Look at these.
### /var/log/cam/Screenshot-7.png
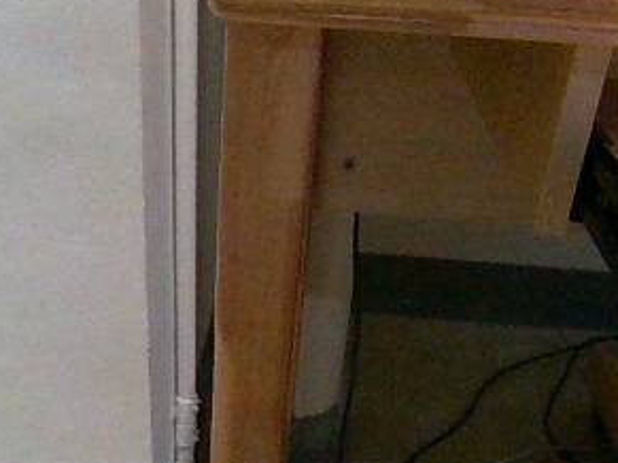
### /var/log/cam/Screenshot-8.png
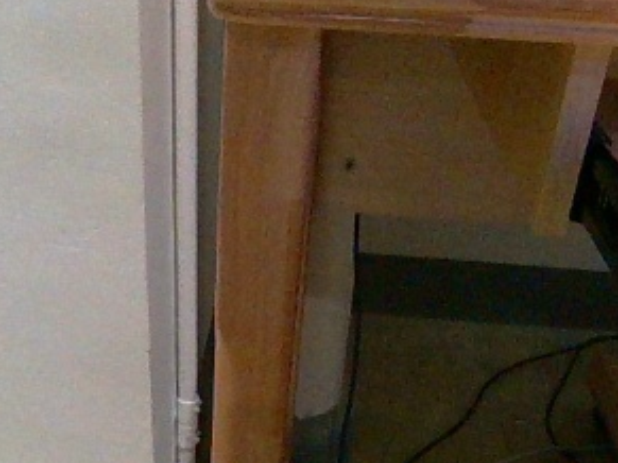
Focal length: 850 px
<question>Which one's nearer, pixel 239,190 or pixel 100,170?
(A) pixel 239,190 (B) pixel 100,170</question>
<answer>A</answer>
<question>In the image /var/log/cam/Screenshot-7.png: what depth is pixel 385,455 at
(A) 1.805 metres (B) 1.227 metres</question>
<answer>B</answer>
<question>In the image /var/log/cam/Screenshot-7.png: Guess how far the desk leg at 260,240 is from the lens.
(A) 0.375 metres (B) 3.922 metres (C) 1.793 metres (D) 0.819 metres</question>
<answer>A</answer>
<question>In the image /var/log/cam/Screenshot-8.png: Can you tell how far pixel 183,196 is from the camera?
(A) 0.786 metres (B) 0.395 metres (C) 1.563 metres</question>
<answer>A</answer>
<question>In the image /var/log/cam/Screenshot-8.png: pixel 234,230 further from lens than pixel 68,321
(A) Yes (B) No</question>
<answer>B</answer>
